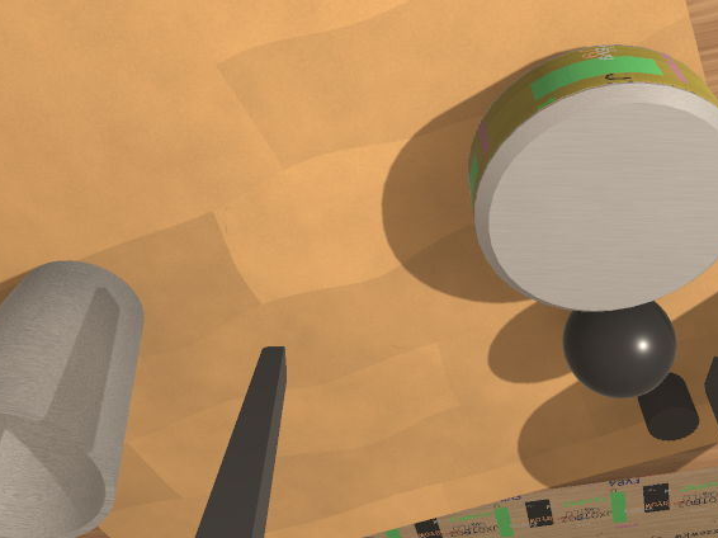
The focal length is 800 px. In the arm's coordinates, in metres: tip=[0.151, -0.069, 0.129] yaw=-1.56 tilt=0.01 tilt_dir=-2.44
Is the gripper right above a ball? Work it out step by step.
Ball: pixel (620, 349)
Going straight down, the gripper lands at: (445, 20)
Offset right in the image ≈ 0.065 m
Offset up in the image ≈ -0.103 m
Image right, in the arm's axes = (cos(yaw), sin(yaw)) = (cos(-1.56), sin(-1.56)) = (0.011, -1.000)
Image up, in the arm's axes = (-sin(yaw), cos(yaw)) = (1.000, 0.011)
Move = offset right × image right + offset up × image up = 0.065 × (0.011, -1.000) + (-0.103) × (1.000, 0.011) = (-0.102, -0.066) m
Goal = tip + move = (0.151, -0.069) + (-0.102, -0.066) = (0.049, -0.135) m
Length of the move = √((-0.102)² + (-0.066)²) = 0.121 m
Lined up (within 0.02 m)? 0.121 ≥ 0.02, so no
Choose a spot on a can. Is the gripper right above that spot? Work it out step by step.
Can: pixel (607, 179)
Going straight down, the gripper lands at: (445, 20)
Offset right in the image ≈ 0.048 m
Offset up in the image ≈ -0.034 m
Image right, in the arm's axes = (cos(yaw), sin(yaw)) = (cos(-1.56), sin(-1.56)) = (0.011, -1.000)
Image up, in the arm's axes = (-sin(yaw), cos(yaw)) = (1.000, 0.011)
Move = offset right × image right + offset up × image up = 0.048 × (0.011, -1.000) + (-0.034) × (1.000, 0.011) = (-0.033, -0.048) m
Goal = tip + move = (0.151, -0.069) + (-0.033, -0.048) = (0.118, -0.117) m
Length of the move = √((-0.033)² + (-0.048)²) = 0.058 m
Lined up (within 0.02 m)? 0.058 ≥ 0.02, so no
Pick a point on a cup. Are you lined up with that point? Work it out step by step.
Cup: pixel (46, 378)
Going straight down, the gripper lands at: (445, 20)
Offset right in the image ≈ -0.121 m
Offset up in the image ≈ -0.091 m
Image right, in the arm's axes = (cos(yaw), sin(yaw)) = (cos(-1.56), sin(-1.56)) = (0.011, -1.000)
Image up, in the arm's axes = (-sin(yaw), cos(yaw)) = (1.000, 0.011)
Move = offset right × image right + offset up × image up = -0.121 × (0.011, -1.000) + (-0.091) × (1.000, 0.011) = (-0.092, 0.120) m
Goal = tip + move = (0.151, -0.069) + (-0.092, 0.120) = (0.059, 0.051) m
Length of the move = √((-0.092)² + 0.120²) = 0.151 m
Lined up (within 0.02 m)? 0.151 ≥ 0.02, so no
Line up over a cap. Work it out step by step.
Cap: pixel (669, 410)
Going straight down, the gripper lands at: (445, 20)
Offset right in the image ≈ 0.097 m
Offset up in the image ≈ -0.151 m
Image right, in the arm's axes = (cos(yaw), sin(yaw)) = (cos(-1.56), sin(-1.56)) = (0.011, -1.000)
Image up, in the arm's axes = (-sin(yaw), cos(yaw)) = (1.000, 0.011)
Move = offset right × image right + offset up × image up = 0.097 × (0.011, -1.000) + (-0.151) × (1.000, 0.011) = (-0.150, -0.099) m
Goal = tip + move = (0.151, -0.069) + (-0.150, -0.099) = (0.001, -0.168) m
Length of the move = √((-0.150)² + (-0.099)²) = 0.180 m
Lined up before moving (within 0.02 m)? 0.180 ≥ 0.02, so no
